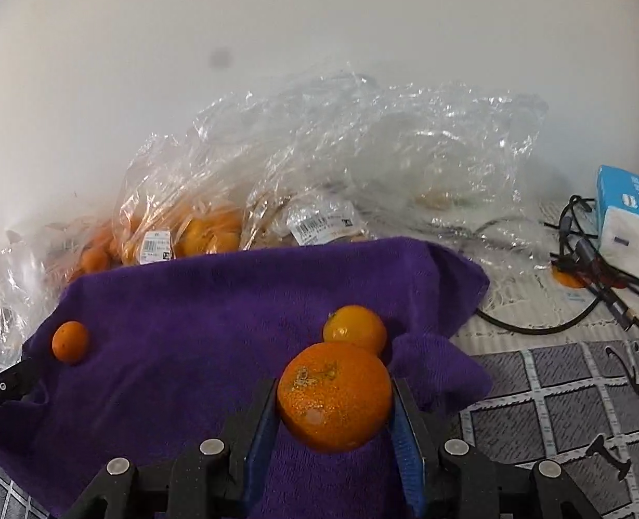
Depth to the towel located at (203, 325), please. Approximately 22.2 cm
Checking: how far is the surface at (225, 321) from my camera right now? Approximately 22.1 cm
The smaller orange located at (354, 327) and the large orange located at (334, 396): which of them is farther from the lens? The smaller orange
How far is the large orange located at (334, 396) to the surface at (360, 379)? Approximately 1.0 cm
